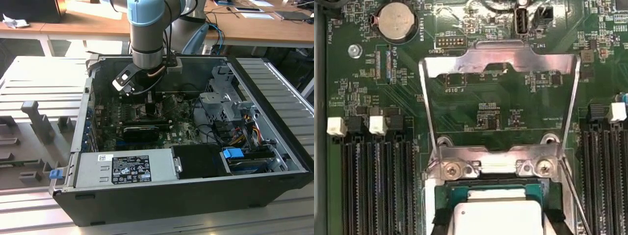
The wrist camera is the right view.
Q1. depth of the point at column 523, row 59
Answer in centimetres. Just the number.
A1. 16.3

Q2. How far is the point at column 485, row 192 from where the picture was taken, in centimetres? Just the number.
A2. 16.1

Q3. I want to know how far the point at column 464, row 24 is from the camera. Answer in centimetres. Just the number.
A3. 16.8

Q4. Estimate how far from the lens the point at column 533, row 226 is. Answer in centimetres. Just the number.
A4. 15.7

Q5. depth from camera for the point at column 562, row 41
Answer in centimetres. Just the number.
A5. 16.5

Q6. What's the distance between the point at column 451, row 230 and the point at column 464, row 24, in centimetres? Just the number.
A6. 10.4

